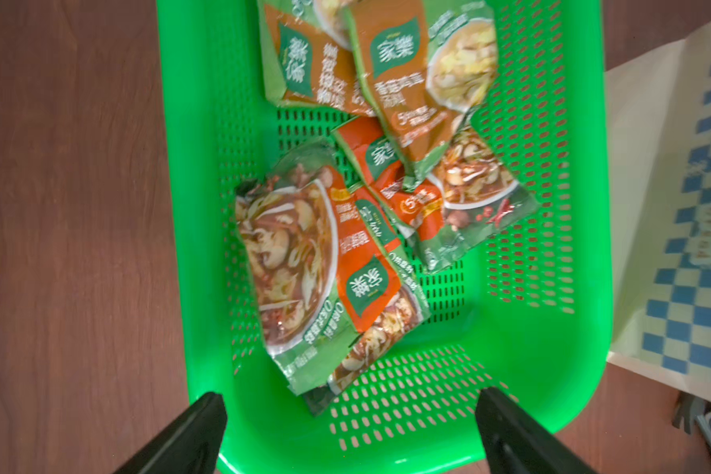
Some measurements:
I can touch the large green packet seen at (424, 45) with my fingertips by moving 5 cm to the right, 12 cm up and 19 cm forward.
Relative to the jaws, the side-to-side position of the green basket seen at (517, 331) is 14 cm to the right.
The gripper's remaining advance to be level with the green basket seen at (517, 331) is 11 cm.
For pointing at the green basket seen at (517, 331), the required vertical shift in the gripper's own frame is down.
